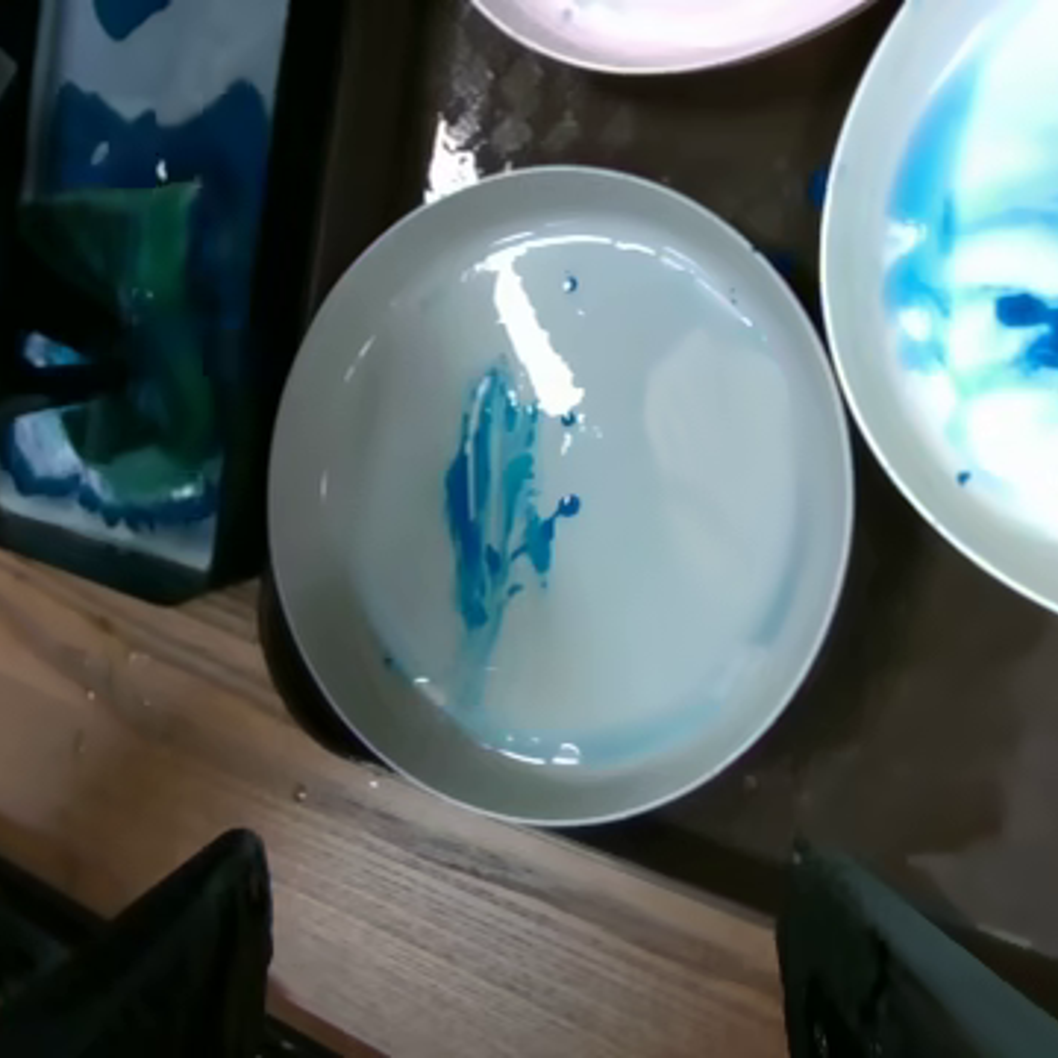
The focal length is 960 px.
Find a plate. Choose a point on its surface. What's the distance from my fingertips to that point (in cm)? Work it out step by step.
Where the fingertips would meet: pixel (521, 875), depth ≈ 9.5 cm
Plate: pixel (562, 451), depth ≈ 28.3 cm
Ahead = object depth - fingertip depth = 28.3 - 9.5 = 18.8 cm
Right of the fingertips ≈ 1.2 cm
Down from the fingertips ≈ -5.7 cm
Distance = sqrt(ahead^2 + right^2 + down^2) = sqrt(18.8^2 + 1.2^2 + (-5.7)^2) = 19.7 cm
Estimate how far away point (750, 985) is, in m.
0.262
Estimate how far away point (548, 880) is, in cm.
29.2
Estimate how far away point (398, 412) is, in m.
0.314
